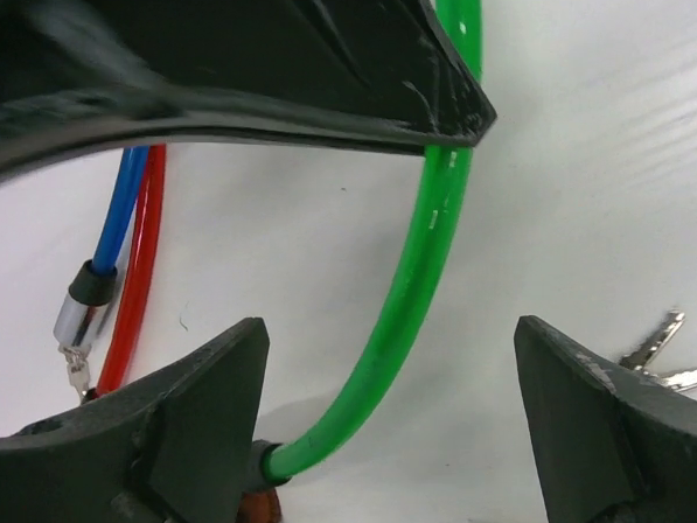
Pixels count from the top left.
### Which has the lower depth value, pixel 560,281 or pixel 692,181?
Pixel 692,181.

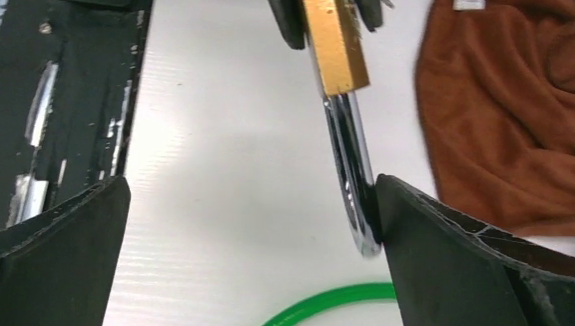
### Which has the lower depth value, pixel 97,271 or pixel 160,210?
Pixel 97,271.

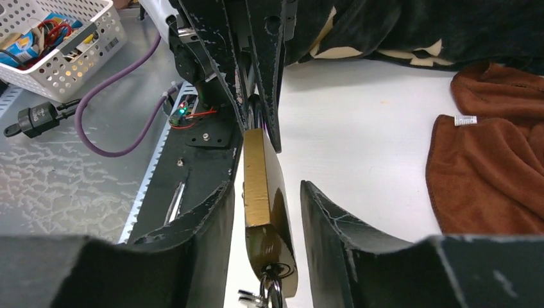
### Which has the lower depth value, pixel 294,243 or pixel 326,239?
Pixel 326,239.

